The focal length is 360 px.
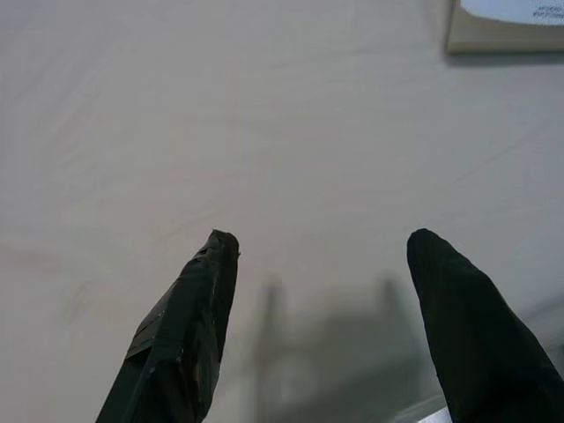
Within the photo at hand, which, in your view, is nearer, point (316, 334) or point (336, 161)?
point (316, 334)

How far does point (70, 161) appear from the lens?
0.984 ft

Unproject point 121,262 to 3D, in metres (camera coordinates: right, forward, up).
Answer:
(-0.110, 0.239, -0.034)

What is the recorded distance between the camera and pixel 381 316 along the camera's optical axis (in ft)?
0.594

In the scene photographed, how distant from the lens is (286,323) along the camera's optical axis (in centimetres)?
19.4

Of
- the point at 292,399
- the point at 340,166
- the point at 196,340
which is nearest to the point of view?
the point at 196,340

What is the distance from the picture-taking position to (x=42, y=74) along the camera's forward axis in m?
0.377

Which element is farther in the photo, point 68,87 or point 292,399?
point 68,87

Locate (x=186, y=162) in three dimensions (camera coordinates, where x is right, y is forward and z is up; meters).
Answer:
(-0.072, 0.261, 0.035)

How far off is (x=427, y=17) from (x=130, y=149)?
244mm

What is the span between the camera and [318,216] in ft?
0.700

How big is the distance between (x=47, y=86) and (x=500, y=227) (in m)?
0.421

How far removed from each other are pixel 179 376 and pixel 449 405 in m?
0.058

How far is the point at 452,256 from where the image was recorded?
0.292 ft

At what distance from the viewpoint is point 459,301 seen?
7.4 cm

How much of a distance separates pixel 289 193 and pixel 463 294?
158 mm

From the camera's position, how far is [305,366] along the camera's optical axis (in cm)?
18.4

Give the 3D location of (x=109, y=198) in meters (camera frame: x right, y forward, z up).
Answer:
(-0.132, 0.268, 0.009)

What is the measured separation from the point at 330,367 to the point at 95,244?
0.181m

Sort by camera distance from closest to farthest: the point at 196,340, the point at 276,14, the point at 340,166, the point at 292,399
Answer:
the point at 196,340 → the point at 292,399 → the point at 340,166 → the point at 276,14

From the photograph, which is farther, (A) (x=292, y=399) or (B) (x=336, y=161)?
(B) (x=336, y=161)

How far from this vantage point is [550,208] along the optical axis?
7.21 inches

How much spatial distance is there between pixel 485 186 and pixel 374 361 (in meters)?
0.111
